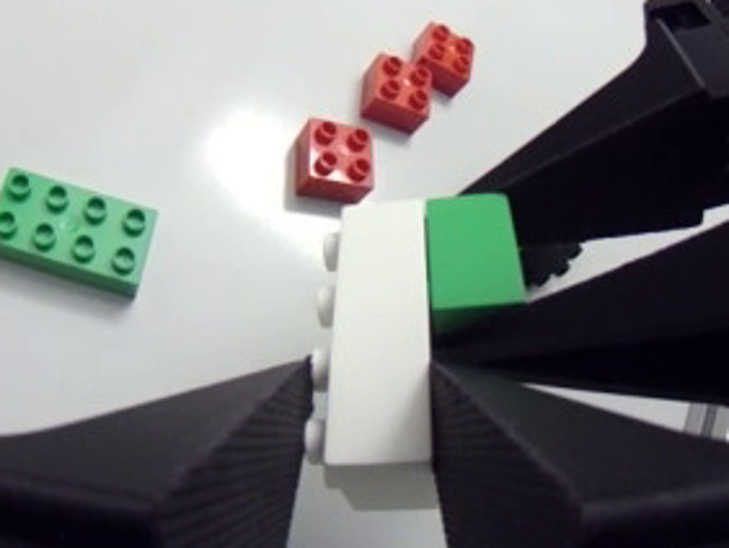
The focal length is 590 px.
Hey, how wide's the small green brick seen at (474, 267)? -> 2 cm
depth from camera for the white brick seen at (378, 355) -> 12 cm
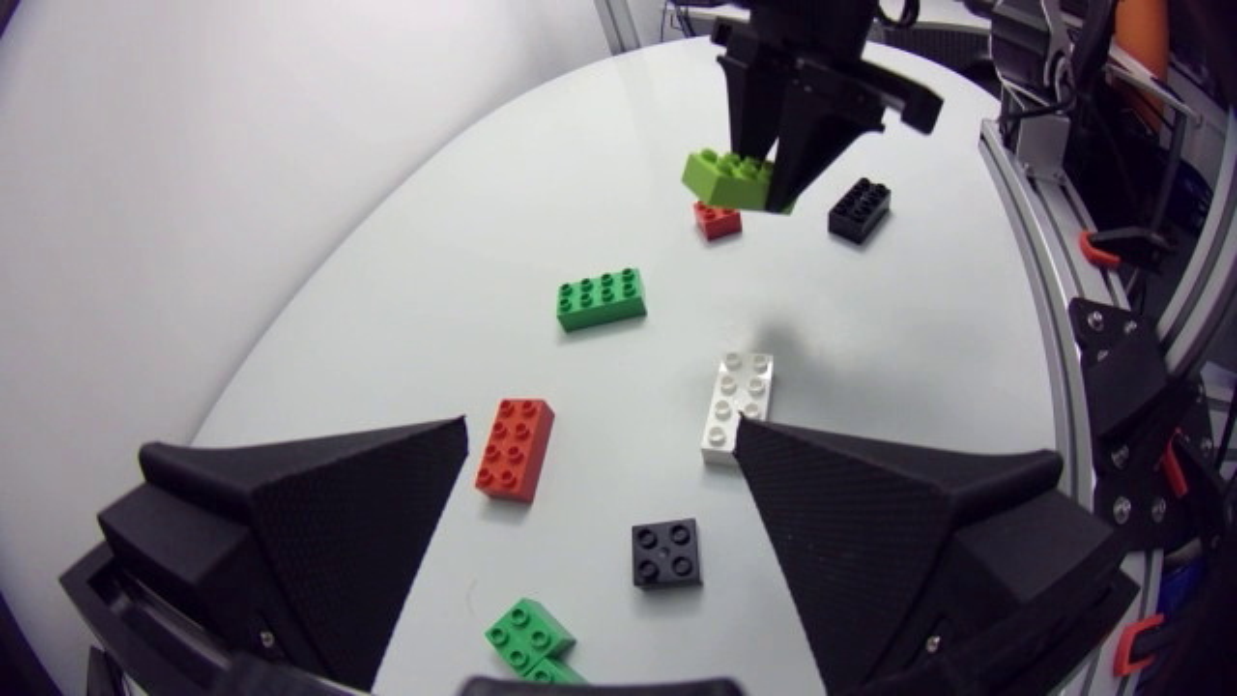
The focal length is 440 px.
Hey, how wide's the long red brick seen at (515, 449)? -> 3 cm
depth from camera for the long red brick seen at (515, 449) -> 25 cm
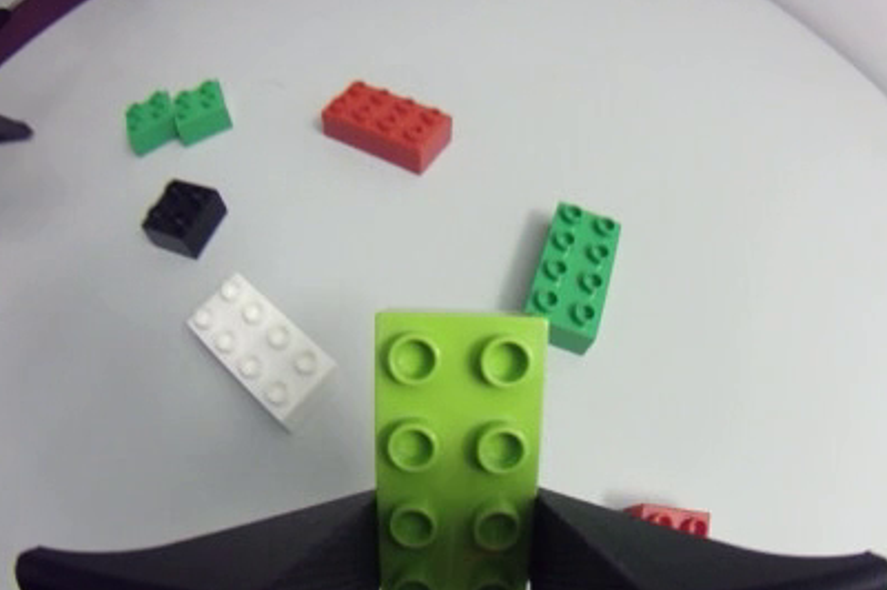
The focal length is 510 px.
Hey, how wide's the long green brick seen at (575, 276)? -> 3 cm
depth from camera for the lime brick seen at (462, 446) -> 10 cm
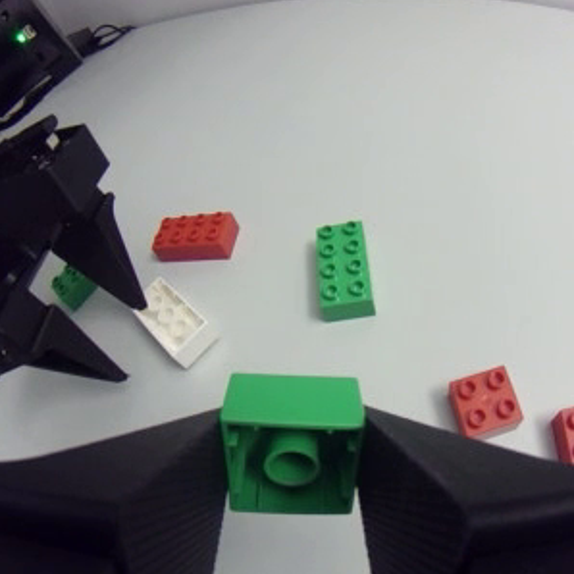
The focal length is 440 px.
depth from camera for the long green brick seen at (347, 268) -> 27 cm
